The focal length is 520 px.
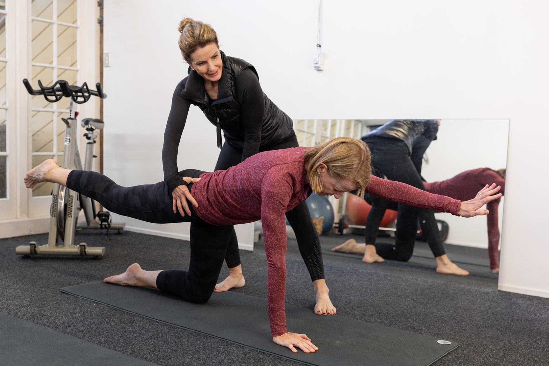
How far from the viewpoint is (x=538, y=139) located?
283 centimetres

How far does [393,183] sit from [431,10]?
1570 millimetres

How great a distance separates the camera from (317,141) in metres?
3.48

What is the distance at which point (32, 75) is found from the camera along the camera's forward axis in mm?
4127

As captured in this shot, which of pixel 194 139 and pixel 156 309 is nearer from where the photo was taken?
pixel 156 309

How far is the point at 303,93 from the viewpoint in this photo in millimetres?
3512

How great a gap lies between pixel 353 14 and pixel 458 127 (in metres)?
0.96

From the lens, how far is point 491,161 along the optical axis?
296cm

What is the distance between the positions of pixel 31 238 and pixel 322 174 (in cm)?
290

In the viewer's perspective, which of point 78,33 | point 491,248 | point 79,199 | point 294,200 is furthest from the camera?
point 78,33

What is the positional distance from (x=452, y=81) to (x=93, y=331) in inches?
91.8

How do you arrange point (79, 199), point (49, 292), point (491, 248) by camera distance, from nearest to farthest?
point (49, 292), point (491, 248), point (79, 199)

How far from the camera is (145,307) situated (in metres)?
2.27

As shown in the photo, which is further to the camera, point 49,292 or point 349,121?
point 349,121

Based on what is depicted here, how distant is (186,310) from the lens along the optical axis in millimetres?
2264

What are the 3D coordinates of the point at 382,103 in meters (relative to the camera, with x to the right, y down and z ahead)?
(0.67, -0.49, 3.25)

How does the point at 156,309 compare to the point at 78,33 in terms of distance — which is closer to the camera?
the point at 156,309

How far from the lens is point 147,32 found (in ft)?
13.8

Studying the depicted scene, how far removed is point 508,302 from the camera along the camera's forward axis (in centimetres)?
271

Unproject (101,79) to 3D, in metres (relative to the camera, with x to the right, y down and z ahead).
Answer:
(-1.51, -0.90, 4.54)

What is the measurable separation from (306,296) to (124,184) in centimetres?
236

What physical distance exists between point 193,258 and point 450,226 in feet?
5.50

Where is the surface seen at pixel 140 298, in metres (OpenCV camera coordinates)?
(-0.62, 0.54, 2.41)
